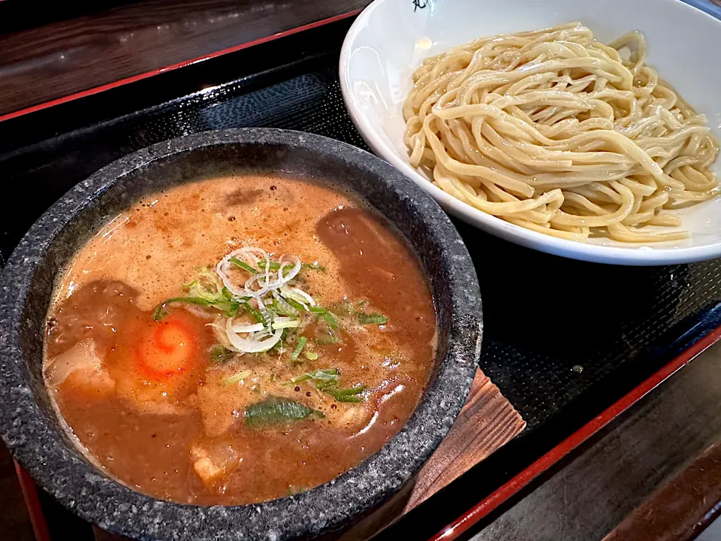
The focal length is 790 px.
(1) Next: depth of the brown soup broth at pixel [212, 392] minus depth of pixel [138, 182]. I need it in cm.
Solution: -4.5
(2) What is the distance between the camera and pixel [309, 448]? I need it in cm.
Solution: 26.1
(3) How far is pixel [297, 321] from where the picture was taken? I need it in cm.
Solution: 28.8
